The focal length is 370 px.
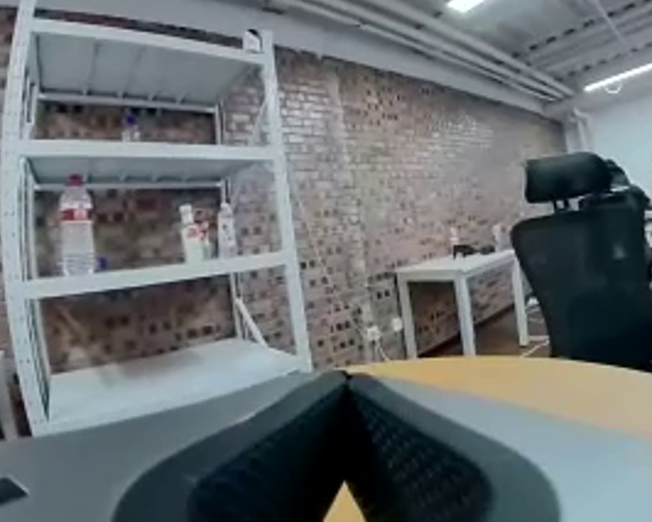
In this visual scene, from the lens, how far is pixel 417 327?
2.63 meters

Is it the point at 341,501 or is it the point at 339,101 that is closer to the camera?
the point at 341,501

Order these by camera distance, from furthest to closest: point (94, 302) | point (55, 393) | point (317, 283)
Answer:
point (317, 283) → point (94, 302) → point (55, 393)

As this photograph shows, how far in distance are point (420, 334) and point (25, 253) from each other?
7.793 ft

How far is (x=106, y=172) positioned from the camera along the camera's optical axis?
4.532 feet

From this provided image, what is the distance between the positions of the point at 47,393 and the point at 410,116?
2792 millimetres

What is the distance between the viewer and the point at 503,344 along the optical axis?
2.59 m

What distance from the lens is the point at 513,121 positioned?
3638 millimetres

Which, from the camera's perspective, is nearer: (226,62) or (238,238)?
(226,62)

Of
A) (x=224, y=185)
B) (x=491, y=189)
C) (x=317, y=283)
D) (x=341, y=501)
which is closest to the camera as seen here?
(x=341, y=501)

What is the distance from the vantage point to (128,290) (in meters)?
1.64

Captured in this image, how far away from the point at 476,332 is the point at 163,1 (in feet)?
10.63

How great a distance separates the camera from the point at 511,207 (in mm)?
3459

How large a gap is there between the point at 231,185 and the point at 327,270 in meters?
0.76

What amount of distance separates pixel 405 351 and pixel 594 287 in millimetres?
1648

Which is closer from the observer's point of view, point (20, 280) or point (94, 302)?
point (20, 280)

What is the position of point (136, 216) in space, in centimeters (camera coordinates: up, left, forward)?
(18.4, 89.4, 165.3)

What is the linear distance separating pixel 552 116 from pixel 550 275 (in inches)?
165.66

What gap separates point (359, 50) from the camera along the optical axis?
2.40 metres

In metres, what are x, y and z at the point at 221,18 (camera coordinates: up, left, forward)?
(1.392, 0.643, 1.851)

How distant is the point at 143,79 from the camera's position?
54.59 inches

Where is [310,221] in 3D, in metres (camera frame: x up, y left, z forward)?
(0.229, 0.096, 2.188)

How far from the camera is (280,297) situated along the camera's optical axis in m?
2.07
